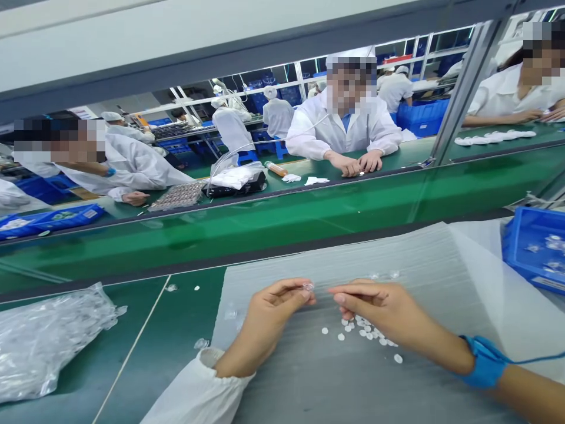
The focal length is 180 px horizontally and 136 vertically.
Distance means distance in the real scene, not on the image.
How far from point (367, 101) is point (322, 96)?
0.792 ft

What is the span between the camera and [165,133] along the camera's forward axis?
3.25 meters

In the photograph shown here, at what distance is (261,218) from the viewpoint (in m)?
0.90

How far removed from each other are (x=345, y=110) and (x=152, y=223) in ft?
4.57

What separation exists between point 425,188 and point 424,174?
9.2 cm

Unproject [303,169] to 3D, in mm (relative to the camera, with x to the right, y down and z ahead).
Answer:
(104, -272, 883)

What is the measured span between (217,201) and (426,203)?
0.93 meters

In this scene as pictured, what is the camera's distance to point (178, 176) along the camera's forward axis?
1.20 meters

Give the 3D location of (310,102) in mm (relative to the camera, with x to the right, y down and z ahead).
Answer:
(131, -677, 849)

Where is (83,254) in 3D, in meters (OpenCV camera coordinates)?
(-1.078, 0.308, 1.138)

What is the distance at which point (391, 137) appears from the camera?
0.78m

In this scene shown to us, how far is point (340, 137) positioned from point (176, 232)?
116.0cm

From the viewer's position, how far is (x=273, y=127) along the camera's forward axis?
9.336 feet

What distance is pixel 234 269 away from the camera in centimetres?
44.8

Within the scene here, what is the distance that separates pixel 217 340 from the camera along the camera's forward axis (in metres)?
0.33

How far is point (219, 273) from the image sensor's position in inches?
17.75

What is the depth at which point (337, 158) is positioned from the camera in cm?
67.9
